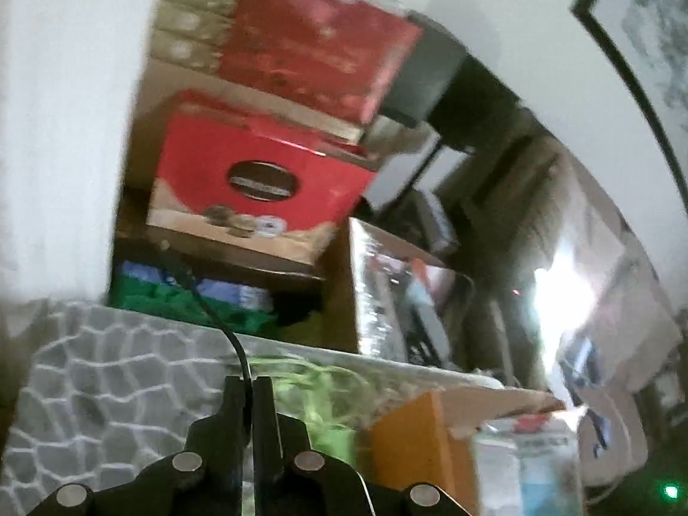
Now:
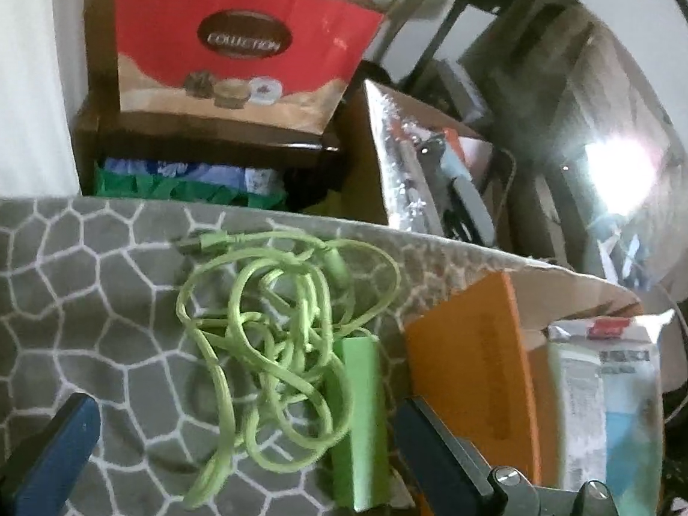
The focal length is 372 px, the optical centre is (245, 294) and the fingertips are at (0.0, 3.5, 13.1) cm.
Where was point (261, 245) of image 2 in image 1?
[278, 367]
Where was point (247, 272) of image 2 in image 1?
[276, 388]
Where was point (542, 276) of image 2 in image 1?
[471, 391]
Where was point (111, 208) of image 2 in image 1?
[177, 330]
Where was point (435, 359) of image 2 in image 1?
[391, 448]
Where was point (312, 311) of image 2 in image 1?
[311, 415]
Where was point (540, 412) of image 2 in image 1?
[463, 480]
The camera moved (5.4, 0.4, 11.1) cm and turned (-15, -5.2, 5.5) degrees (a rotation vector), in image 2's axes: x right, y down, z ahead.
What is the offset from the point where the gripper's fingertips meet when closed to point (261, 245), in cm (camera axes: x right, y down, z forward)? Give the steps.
Match in image 1: (278, 367)
Lens distortion: small
Without the rotation = (278, 367) rotated by (15, 5.2, -5.5) degrees = (314, 264)
Parallax in x = 314 - 261 = 53 px
Pixels from centre = 314 - 245 = 69 px
Depth = (focal length × move right - pixels from centre × move ahead) / parallax = (372 × 5.4 - 69 × 11.1) / 53 = (2008.8 - 765.9) / 53 = 1242.9 / 53 = 23.5 cm
Right of the camera = (x - centre x) × depth / focal length = (261 - 245) × 23.5 / 372 = 1.0 cm
Down from the camera = (y - centre y) × depth / focal length = (245 - 294) × 23.5 / 372 = -3.1 cm
Offset = (right, down, depth) - fingertips = (1.0, -3.1, 23.5) - (0.0, 3.5, 13.1) = (1.0, -6.6, 10.4) cm
Between the fingers? no
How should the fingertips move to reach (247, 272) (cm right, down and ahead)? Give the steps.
Match in image 1: (276, 388)
Lens distortion: small
Without the rotation = (276, 388) rotated by (15, 5.2, -5.5) degrees = (313, 284)
Parallax in x = 313 - 247 = 66 px
Pixels from centre = 313 - 245 = 68 px
Depth = (focal length × move right - pixels from centre × move ahead) / parallax = (372 × 5.4 - 68 × 11.1) / 66 = (2008.8 - 754.8) / 66 = 1254 / 66 = 19.0 cm
Right of the camera = (x - centre x) × depth / focal length = (247 - 245) × 19.0 / 372 = 0.1 cm
Down from the camera = (y - centre y) × depth / focal length = (272 - 294) × 19.0 / 372 = -1.1 cm
Offset = (right, down, depth) - fingertips = (0.1, -1.1, 19.0) - (0.0, 3.5, 13.1) = (0.1, -4.6, 5.9) cm
Between the fingers? no
